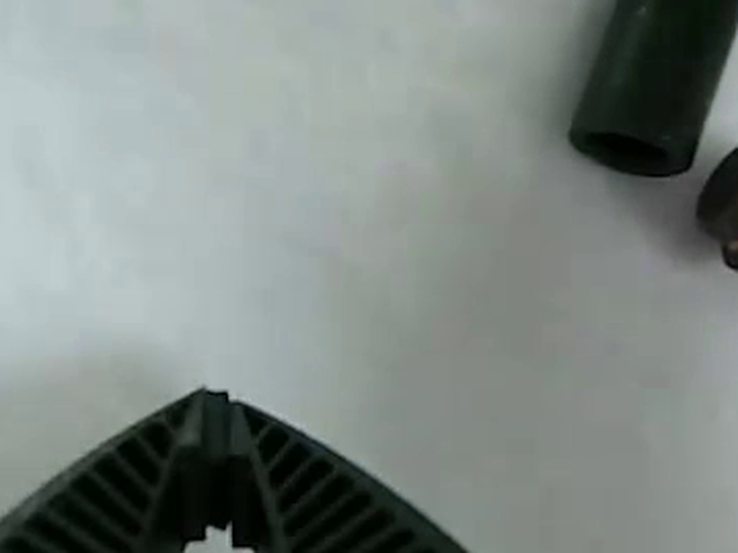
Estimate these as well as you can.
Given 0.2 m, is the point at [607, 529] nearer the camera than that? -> yep
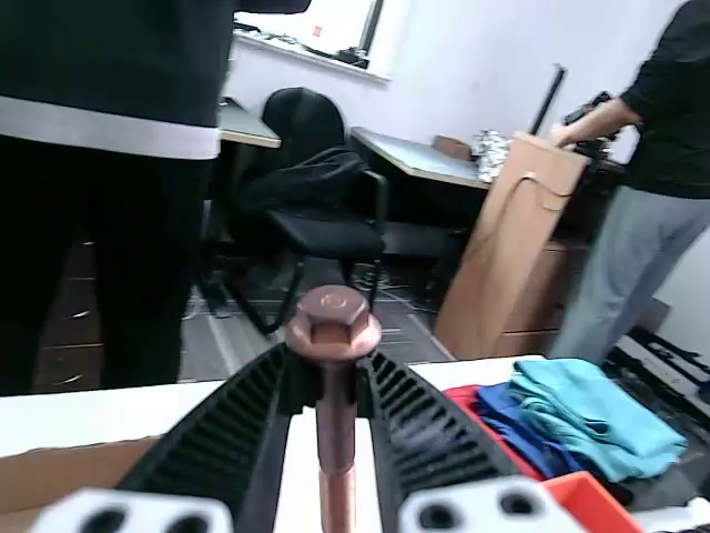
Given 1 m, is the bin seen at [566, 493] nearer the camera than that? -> yep
